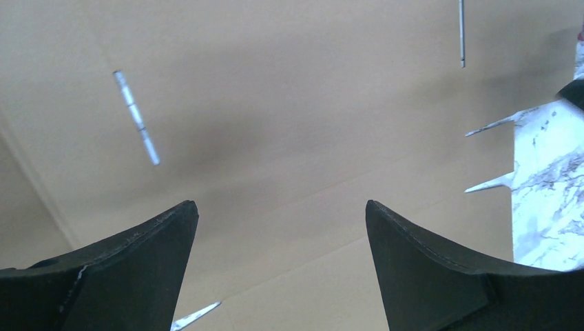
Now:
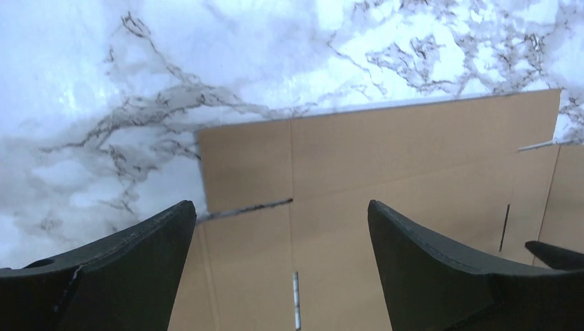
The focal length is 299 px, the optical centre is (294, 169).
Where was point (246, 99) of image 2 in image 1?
out of view
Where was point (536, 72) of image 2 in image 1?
out of view
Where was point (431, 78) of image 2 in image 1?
out of view
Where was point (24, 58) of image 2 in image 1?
out of view
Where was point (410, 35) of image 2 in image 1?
out of view
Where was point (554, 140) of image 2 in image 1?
out of view
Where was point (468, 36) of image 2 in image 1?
out of view
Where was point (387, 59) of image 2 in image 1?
out of view
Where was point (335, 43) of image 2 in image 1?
out of view
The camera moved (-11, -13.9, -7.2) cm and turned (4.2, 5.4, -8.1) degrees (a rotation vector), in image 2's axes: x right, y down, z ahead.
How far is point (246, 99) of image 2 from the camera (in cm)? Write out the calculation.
Match in image 1: out of view, so can't triangulate
Depth by eye ≈ 18.8 cm
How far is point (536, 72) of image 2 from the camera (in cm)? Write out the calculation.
Match in image 1: out of view, so can't triangulate
Depth by eye ≈ 28.9 cm
